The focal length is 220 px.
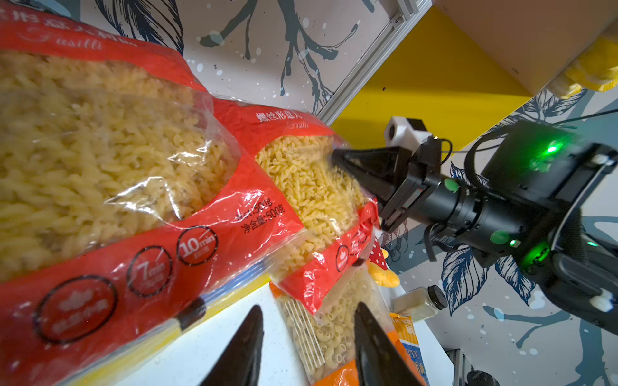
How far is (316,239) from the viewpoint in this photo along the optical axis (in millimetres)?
177

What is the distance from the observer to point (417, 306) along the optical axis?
45.3 cm

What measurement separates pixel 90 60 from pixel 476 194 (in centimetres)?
31.6

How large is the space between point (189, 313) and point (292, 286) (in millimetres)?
70

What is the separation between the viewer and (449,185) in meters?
0.217

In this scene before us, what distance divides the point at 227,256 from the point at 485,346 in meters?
0.726

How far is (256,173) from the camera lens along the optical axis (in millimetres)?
153

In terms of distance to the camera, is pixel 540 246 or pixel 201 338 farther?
pixel 201 338

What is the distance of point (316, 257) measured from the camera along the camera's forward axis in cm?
17.0

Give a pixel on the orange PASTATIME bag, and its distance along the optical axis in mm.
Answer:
(327, 321), 308 mm

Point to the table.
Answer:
(197,364)

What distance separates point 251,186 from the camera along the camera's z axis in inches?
5.76

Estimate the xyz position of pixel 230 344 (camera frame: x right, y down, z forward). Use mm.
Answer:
(-25, 48, 71)

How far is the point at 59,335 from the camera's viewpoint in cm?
7.8

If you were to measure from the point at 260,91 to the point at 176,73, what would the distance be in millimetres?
385

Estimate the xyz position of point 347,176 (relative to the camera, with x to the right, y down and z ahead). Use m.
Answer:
(0.046, -0.013, 0.252)

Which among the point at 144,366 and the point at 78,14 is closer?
the point at 144,366

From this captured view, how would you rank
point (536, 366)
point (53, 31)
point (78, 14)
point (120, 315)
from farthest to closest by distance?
point (536, 366) → point (78, 14) → point (53, 31) → point (120, 315)

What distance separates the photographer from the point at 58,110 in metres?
0.102
